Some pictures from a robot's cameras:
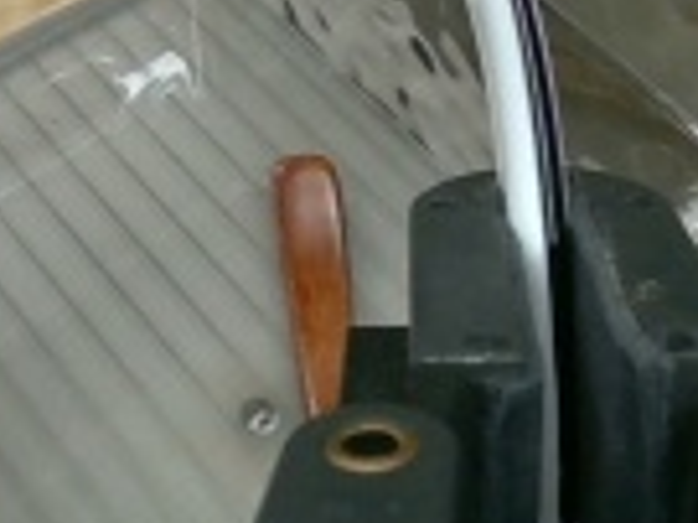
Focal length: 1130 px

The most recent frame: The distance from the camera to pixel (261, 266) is 26.5 cm.
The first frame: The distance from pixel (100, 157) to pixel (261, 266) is 5.1 cm.
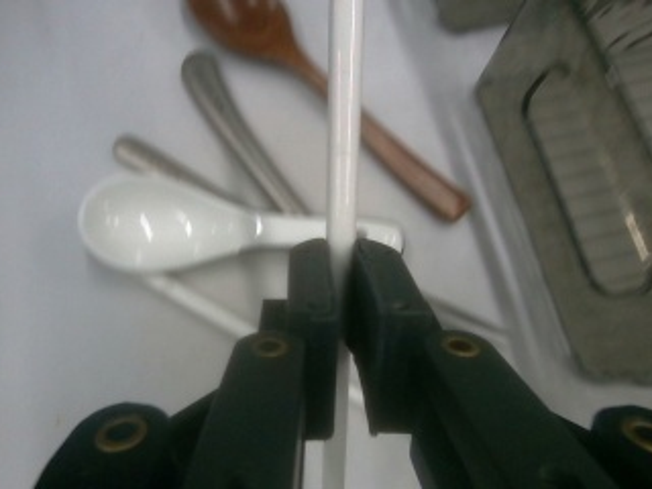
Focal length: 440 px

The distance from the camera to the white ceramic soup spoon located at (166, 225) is 18.8 cm.
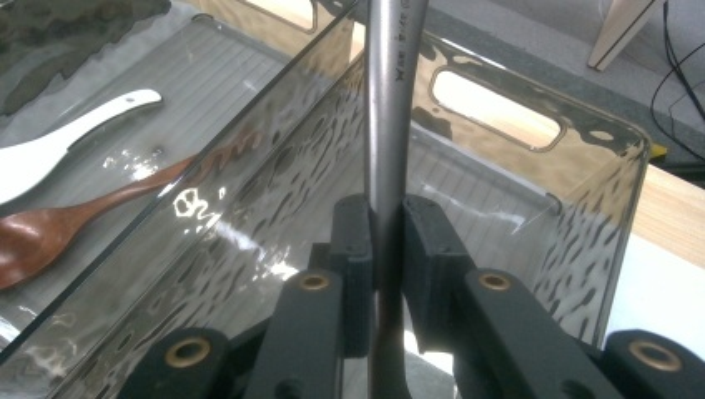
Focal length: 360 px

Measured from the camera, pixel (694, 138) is 125.0 cm away.
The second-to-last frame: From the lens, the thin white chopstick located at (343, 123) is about 8.6 cm away.
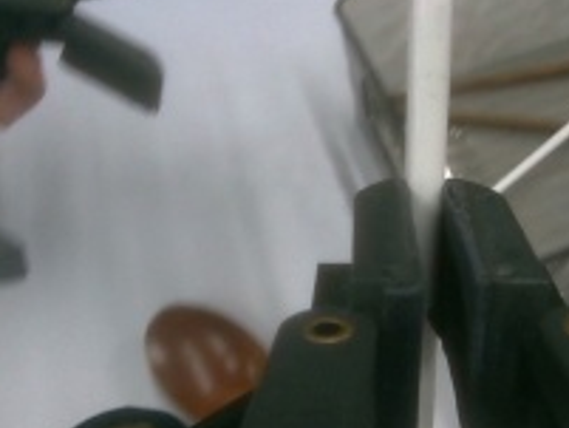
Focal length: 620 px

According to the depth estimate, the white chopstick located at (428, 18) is 8.1 cm from the camera.
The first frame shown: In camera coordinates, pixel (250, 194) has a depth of 27.5 cm.
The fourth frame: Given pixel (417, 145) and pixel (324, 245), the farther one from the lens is pixel (324, 245).
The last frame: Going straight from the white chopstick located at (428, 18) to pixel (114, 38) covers 17.4 cm.
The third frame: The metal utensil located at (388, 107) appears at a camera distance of 9.0 cm.
